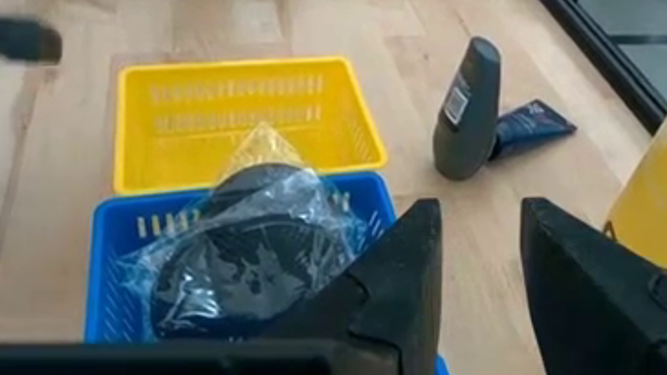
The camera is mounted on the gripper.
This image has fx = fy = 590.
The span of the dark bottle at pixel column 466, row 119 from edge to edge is 3.8 cm.
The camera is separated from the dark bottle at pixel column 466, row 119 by 40.0 cm.
